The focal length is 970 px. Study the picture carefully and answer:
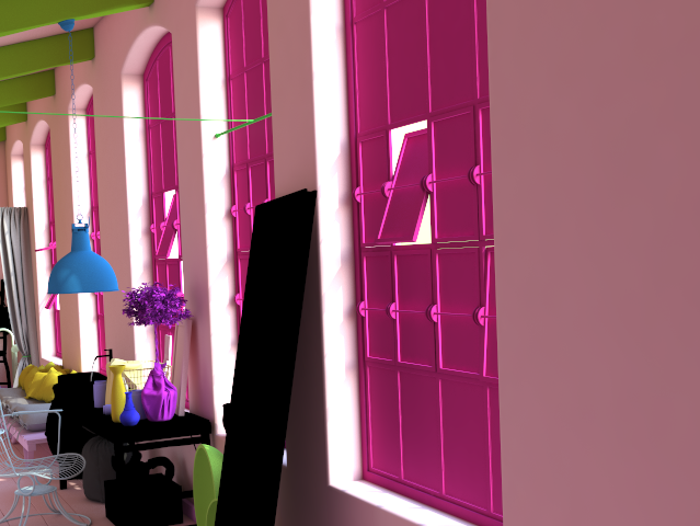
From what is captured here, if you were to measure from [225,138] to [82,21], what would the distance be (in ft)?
9.63

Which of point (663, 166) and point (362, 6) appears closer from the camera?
point (663, 166)

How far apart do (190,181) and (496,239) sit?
142 inches

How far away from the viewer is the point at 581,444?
3.22 m

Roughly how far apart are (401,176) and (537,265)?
1390 mm

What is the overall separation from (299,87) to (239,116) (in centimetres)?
148

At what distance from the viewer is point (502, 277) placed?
11.7 ft

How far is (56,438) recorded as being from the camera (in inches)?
329

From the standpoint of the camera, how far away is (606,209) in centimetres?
308

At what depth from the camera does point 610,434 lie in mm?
3091

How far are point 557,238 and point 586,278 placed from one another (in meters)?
0.20

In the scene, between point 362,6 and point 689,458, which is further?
point 362,6

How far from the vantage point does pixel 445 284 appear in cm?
431

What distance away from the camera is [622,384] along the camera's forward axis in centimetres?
304

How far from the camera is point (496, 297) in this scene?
3611mm

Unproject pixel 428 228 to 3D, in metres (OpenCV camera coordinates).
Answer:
(0.96, -0.42, 11.98)

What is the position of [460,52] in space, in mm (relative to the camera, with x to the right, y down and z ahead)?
(465, -887, 4154)

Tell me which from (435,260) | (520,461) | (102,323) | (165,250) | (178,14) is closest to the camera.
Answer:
(520,461)

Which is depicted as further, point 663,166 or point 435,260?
point 435,260

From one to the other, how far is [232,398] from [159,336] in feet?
9.84

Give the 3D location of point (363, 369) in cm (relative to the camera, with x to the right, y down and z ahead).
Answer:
(7, 55, 501)

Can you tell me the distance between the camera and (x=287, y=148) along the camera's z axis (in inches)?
207

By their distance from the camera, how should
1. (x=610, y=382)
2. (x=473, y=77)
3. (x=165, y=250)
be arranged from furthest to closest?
(x=165, y=250)
(x=473, y=77)
(x=610, y=382)
